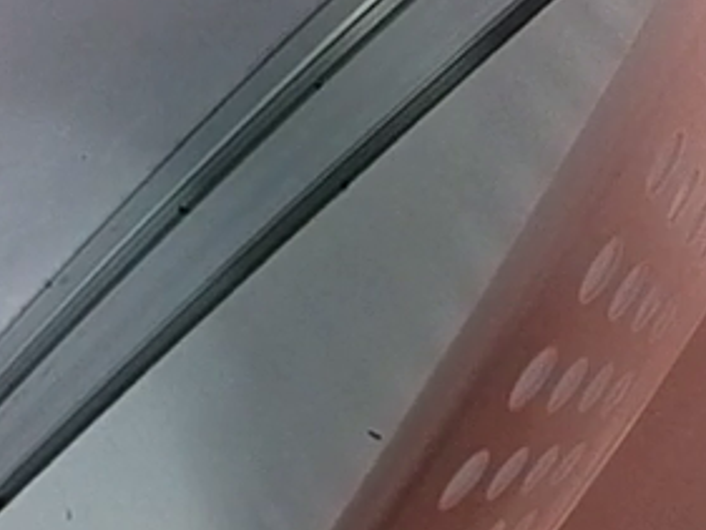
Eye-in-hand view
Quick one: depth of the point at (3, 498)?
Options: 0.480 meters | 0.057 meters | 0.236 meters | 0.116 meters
0.236 meters
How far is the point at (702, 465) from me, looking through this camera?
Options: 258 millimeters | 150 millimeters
150 millimeters
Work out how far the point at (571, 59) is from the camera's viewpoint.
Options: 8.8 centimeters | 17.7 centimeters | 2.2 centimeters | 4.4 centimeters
17.7 centimeters
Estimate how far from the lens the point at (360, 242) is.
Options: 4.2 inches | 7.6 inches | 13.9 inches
7.6 inches
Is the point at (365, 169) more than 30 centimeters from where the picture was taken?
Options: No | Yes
No
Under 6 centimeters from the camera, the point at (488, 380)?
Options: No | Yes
No
